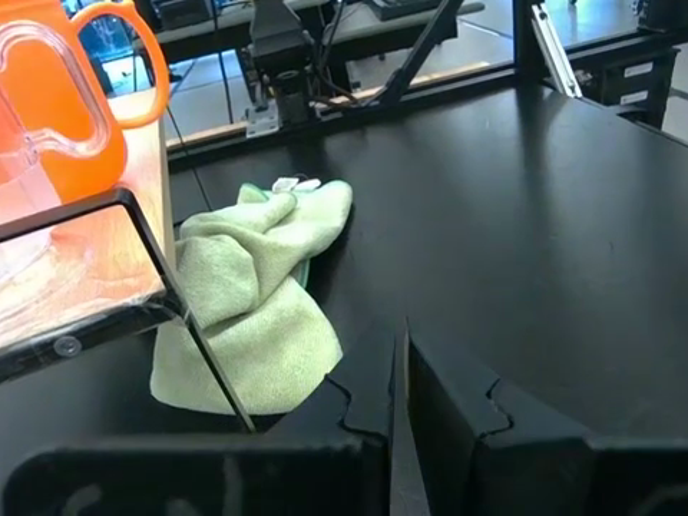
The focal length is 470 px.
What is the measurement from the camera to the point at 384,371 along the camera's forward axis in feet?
0.252

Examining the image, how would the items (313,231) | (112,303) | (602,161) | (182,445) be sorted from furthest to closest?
(602,161) → (313,231) → (112,303) → (182,445)

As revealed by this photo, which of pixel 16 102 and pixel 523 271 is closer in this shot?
pixel 16 102

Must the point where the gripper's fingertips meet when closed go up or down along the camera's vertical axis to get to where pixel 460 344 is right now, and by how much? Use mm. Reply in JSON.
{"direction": "down", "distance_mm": 36}

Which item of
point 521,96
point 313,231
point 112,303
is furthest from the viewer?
point 521,96

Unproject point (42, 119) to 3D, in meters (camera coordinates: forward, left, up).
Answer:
(0.166, 0.106, 0.049)

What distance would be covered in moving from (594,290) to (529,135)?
0.919 ft

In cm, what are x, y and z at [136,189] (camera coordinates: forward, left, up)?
(23.2, 10.2, 3.4)

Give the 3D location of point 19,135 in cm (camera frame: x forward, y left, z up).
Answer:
(16.3, 11.3, 4.2)

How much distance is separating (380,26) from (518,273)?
34.61 inches

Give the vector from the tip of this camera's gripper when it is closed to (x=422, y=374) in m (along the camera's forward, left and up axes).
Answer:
(-0.025, -0.001, -0.001)

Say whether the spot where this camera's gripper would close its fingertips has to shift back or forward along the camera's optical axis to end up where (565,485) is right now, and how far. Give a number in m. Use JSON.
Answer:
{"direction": "back", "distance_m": 0.070}

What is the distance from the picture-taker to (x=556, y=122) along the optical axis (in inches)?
21.54

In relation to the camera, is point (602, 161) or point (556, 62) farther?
point (556, 62)

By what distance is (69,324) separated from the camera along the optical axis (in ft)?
0.489

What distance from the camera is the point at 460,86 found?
700 millimetres

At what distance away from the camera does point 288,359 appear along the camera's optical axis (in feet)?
0.942

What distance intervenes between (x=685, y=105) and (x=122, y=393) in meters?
3.218

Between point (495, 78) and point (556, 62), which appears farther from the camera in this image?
point (495, 78)

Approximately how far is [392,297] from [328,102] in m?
0.473

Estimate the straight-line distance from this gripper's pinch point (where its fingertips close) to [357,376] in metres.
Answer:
0.036

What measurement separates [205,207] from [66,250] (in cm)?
38.5

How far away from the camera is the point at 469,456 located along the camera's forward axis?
2.43 inches

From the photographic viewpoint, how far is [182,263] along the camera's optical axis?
30.8cm

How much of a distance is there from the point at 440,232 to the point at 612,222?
138 millimetres

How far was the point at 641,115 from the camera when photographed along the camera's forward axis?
2.475 ft

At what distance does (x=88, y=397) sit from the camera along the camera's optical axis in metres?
0.336
